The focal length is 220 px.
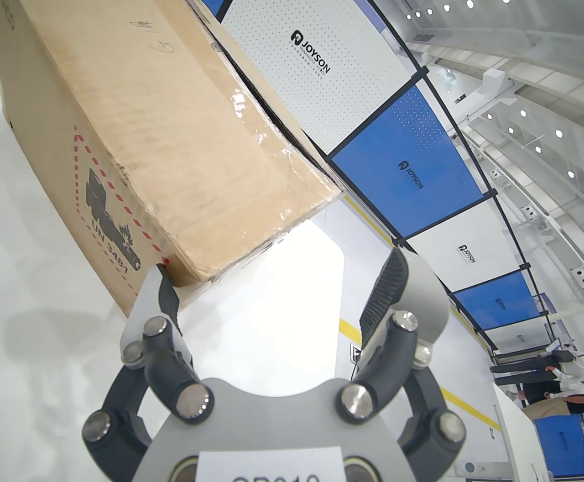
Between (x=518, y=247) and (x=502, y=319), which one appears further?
(x=502, y=319)

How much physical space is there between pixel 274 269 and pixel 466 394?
10.168 feet

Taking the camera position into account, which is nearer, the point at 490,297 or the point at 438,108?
the point at 438,108

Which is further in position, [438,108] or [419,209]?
[419,209]

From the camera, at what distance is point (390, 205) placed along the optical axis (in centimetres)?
262.6

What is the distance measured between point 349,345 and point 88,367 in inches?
56.72

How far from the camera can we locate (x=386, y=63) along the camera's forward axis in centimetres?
168.2

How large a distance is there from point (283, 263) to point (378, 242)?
230.6 cm

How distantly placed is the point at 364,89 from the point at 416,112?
52.3 cm

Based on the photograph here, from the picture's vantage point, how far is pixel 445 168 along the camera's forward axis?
215.7 cm

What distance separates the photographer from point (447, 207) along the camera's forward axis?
8.032ft

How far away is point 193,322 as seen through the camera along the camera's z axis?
259 mm

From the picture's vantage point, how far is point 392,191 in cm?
249.2

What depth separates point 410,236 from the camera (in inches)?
112.26

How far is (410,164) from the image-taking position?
2.23m

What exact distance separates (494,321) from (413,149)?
3605mm

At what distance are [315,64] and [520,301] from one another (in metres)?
4.38

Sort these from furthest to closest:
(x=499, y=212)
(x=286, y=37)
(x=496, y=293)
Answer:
(x=496, y=293) → (x=499, y=212) → (x=286, y=37)

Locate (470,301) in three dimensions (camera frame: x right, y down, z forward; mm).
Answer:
(2998, 927, 3381)

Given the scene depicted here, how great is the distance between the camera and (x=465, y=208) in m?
2.40

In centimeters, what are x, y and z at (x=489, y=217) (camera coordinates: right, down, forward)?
(236.9, -30.1, 237.6)

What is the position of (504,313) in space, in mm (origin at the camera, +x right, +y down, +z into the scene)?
(3671, 1160, 3397)

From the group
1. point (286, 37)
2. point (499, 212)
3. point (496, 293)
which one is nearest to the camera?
point (286, 37)
